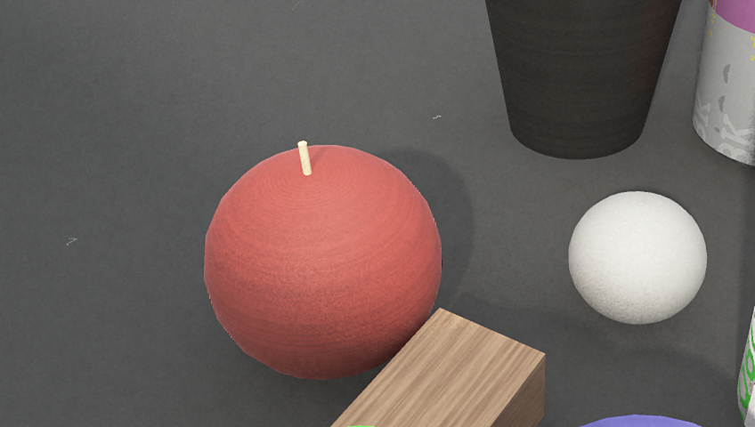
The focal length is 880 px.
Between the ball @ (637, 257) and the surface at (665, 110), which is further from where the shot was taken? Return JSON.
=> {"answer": "surface at (665, 110)"}
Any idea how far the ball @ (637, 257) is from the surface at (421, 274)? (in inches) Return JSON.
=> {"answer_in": 2.6}
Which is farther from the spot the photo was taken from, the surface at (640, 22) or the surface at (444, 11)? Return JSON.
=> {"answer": "surface at (444, 11)"}
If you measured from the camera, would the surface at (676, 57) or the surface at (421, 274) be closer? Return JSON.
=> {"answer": "surface at (421, 274)"}
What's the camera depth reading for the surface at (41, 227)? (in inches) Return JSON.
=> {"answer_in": 14.4}
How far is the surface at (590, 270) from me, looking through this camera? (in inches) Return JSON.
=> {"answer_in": 10.8}
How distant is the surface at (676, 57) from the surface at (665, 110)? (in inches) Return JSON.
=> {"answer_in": 1.9}
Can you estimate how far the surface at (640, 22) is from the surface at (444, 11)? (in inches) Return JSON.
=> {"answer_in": 7.2}
